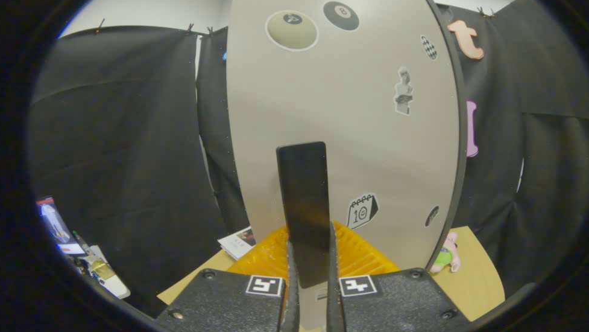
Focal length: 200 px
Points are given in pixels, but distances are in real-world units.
direct distance pixel column 207, row 204–pixel column 227, row 197:
5.6 inches.
direct distance pixel column 192, row 29–pixel column 217, row 61:
15.7 inches.
direct distance pixel column 222, row 110–pixel column 196, row 262:
44.3 inches.
pixel column 166, row 207 depth from viewpoint:
36.7 inches.
pixel column 207, row 204 observed depth:
44.7 inches.
pixel column 227, row 197 depth (from camera):
46.4 inches.
pixel column 196, row 262 camera depth:
41.0 inches.
